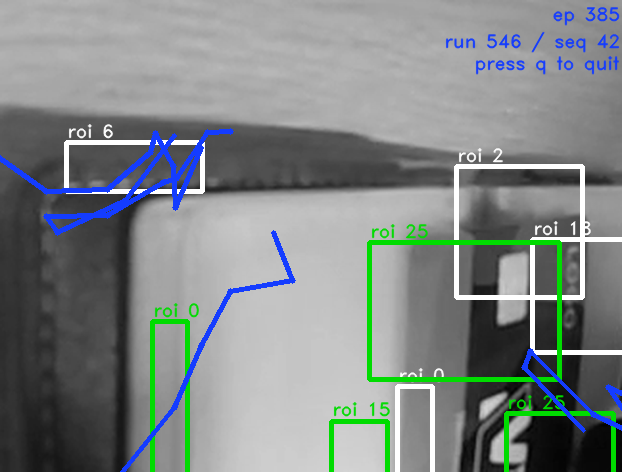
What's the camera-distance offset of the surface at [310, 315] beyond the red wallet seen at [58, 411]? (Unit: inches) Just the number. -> 0.8
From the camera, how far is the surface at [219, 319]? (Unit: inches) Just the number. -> 3.5
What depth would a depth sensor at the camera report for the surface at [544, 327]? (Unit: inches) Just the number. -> 5.4
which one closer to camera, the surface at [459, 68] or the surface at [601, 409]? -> surface at [459, 68]
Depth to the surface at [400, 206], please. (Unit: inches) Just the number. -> 4.3
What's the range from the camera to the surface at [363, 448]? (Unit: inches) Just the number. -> 4.2
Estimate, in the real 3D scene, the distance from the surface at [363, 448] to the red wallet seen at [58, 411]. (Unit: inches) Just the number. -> 1.8
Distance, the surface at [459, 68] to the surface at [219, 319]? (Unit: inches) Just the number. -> 2.6
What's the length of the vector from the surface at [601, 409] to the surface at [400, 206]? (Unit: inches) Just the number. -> 3.4
